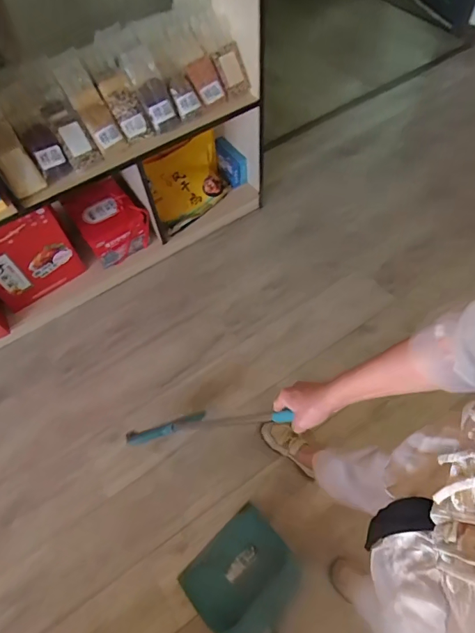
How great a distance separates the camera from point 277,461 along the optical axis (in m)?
1.25

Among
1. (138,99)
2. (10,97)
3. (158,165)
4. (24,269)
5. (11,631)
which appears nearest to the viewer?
(11,631)

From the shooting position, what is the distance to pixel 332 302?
1.69m

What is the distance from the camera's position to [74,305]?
5.278ft

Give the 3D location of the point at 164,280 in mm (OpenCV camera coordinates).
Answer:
(-322, -159, 1795)

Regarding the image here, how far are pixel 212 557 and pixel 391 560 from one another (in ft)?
2.86

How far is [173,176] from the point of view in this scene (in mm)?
1774

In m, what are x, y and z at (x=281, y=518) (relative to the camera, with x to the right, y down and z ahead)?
(0.130, 0.594, 1.191)

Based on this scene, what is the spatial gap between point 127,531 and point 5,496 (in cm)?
39.1

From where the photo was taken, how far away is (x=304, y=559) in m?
1.13

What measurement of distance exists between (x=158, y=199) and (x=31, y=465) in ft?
3.69

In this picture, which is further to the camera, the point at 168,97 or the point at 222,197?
the point at 222,197

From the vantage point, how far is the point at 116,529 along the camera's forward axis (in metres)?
1.23

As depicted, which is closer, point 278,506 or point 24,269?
point 278,506

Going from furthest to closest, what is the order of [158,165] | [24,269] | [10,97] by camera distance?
[158,165], [24,269], [10,97]

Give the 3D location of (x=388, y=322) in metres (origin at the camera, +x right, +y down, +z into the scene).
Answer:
(0.649, 0.025, 1.746)

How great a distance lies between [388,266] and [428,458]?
1416 millimetres

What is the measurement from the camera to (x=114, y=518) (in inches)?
49.51

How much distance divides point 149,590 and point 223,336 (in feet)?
2.84

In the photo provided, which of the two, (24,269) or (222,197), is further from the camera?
(222,197)

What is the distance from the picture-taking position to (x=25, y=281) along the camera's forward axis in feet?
4.96

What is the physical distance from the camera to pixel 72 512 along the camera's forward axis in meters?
1.26

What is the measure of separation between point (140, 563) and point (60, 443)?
477mm
